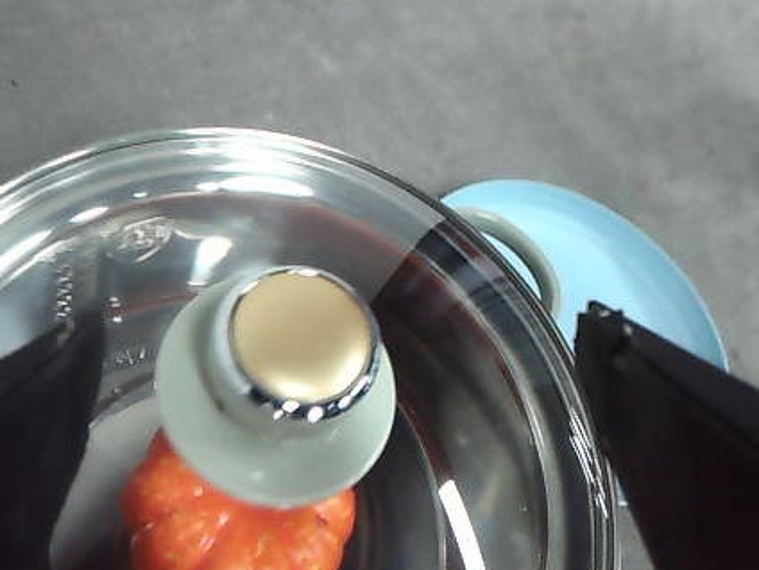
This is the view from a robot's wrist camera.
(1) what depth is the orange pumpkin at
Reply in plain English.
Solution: It's roughly 24.9 centimetres from the lens.
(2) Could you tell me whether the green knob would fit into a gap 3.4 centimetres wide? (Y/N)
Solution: N.
